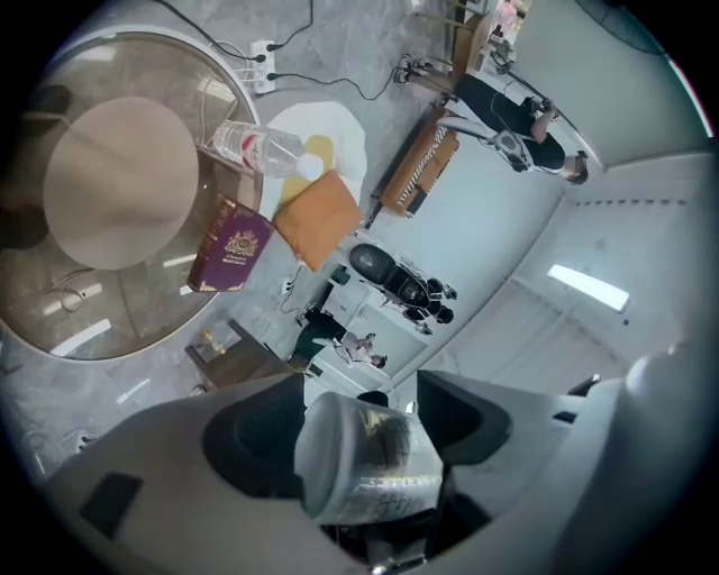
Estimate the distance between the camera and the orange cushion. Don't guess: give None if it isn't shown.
0.87 m.
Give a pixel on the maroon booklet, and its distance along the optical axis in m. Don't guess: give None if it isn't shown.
(229, 245), 0.33 m
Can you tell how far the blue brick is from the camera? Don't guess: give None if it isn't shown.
None
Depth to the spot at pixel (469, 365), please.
2.52 m.
